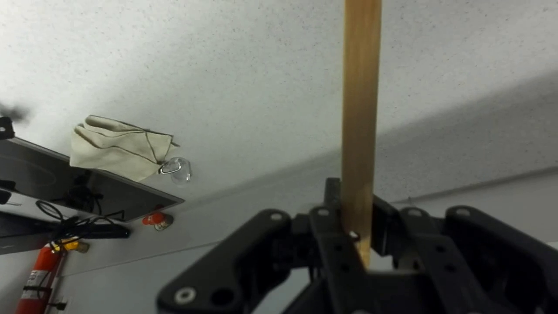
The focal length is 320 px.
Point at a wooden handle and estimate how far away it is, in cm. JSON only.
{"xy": [361, 109], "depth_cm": 11.5}
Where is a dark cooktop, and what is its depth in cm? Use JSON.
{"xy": [87, 179], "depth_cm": 71.8}
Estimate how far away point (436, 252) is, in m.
0.095
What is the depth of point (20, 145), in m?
0.590
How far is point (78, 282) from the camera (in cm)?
126.0
